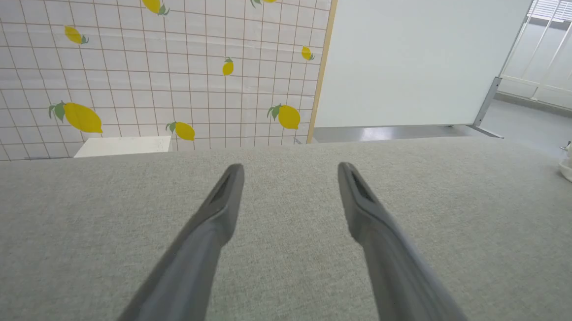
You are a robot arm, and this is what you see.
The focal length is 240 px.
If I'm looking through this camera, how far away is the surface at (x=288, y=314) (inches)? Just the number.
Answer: 5.2
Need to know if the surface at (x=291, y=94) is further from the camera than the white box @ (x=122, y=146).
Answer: yes
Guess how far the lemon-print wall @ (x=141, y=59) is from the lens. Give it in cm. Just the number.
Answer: 61.0
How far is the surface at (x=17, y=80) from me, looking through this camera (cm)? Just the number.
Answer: 54.4
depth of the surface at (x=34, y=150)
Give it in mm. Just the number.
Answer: 642
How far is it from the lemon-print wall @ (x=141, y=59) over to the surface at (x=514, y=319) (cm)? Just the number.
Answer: 78.4
